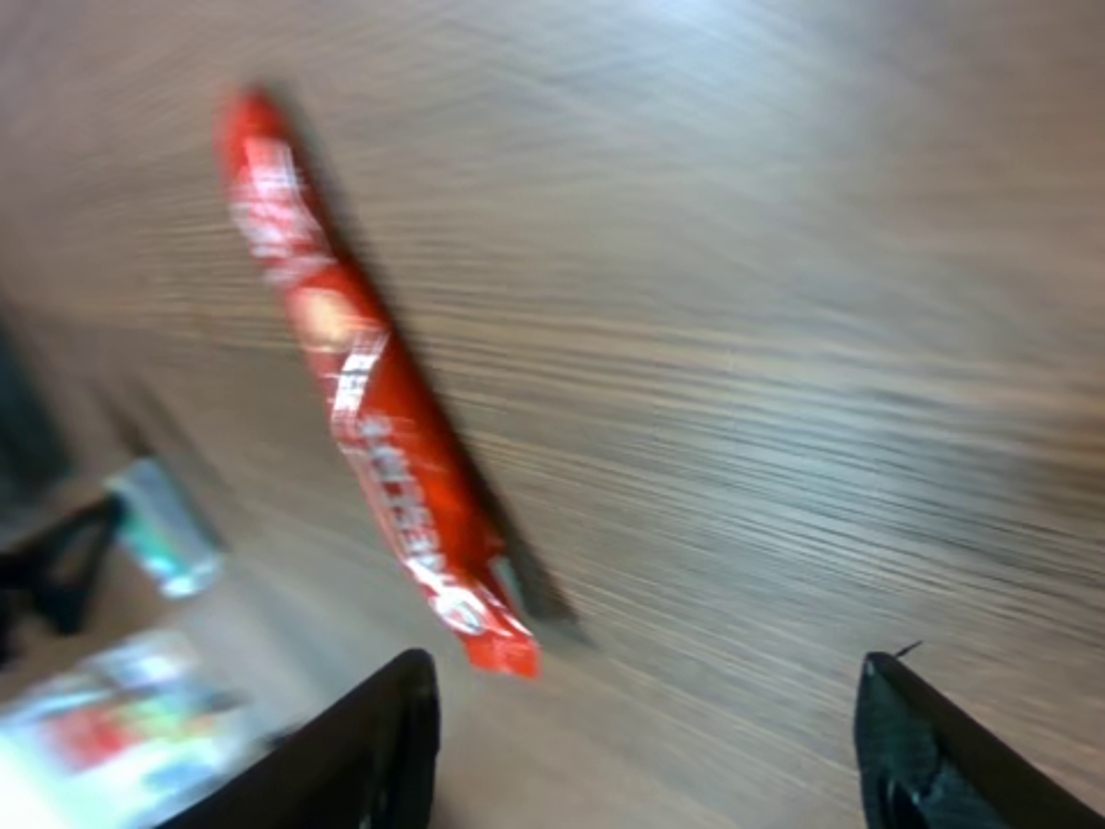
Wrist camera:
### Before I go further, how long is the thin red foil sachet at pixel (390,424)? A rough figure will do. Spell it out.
One hundred fifty-seven millimetres.

